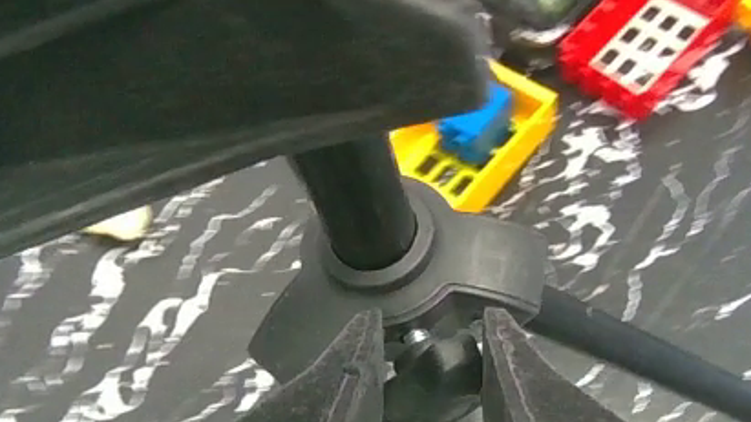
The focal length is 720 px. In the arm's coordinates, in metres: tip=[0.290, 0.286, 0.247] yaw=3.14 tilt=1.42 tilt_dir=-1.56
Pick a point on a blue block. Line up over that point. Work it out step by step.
Blue block: at (472, 134)
Spot straight below the gripper: (432, 328)
Gap right in the image ≈ -0.002 m
Gap up in the image ≈ 0.209 m
Image right, in the arm's axes = (cos(yaw), sin(yaw)) = (cos(3.14), sin(3.14)) = (-1.000, 0.002)
Image up, in the arm's axes = (-sin(yaw), cos(yaw)) = (-0.002, -1.000)
Move = gap right × image right + gap up × image up = -0.002 × (-1.000, 0.002) + 0.209 × (-0.002, -1.000) = (0.002, -0.209) m
Goal = tip + move = (0.290, 0.286) + (0.002, -0.209) = (0.292, 0.077) m
Length of the move = √(0.002² + (-0.209)²) = 0.209 m
Already lined up (within 0.02 m)? 0.209 ≥ 0.02, so no
